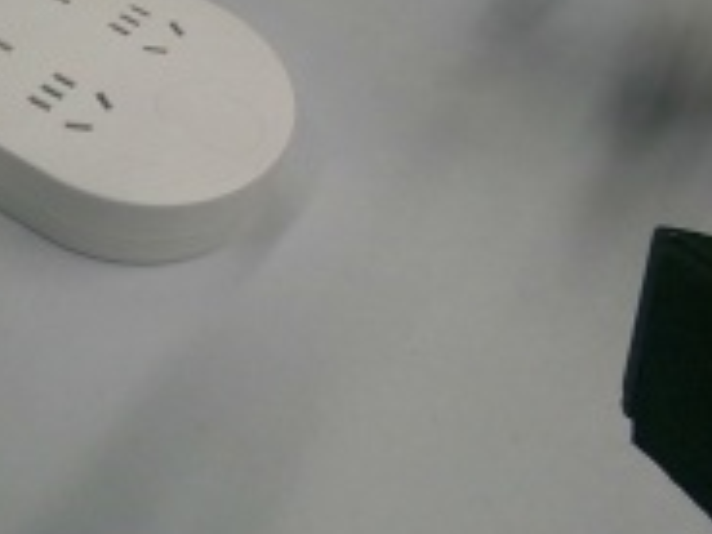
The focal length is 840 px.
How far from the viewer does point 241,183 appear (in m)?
0.242

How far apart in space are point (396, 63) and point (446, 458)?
16.5 cm

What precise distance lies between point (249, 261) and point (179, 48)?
73 millimetres

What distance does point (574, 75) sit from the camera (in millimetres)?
378

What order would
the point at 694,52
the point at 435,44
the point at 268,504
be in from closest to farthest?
the point at 268,504, the point at 435,44, the point at 694,52

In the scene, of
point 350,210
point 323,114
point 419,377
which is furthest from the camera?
point 323,114

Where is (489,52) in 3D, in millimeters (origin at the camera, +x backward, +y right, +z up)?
(-369, 55, 91)

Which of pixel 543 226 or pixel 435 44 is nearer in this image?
pixel 543 226

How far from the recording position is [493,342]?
0.282m

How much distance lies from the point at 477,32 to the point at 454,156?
0.079 meters

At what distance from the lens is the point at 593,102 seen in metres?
0.371

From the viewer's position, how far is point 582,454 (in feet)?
0.887

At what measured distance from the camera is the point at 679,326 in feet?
0.308

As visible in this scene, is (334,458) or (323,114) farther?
(323,114)

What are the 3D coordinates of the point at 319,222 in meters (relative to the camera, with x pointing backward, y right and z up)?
(-0.286, -0.013, 0.015)

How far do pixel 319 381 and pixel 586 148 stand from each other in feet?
0.531

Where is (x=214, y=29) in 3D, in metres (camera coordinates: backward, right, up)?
(-0.277, -0.047, 0.081)

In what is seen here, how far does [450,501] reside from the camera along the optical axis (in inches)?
9.70

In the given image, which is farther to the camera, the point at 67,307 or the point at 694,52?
the point at 694,52

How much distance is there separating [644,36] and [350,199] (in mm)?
192

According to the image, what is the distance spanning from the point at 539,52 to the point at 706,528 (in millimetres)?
200

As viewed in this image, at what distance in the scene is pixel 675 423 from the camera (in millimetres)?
96

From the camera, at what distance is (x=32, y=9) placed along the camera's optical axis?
10.03 inches
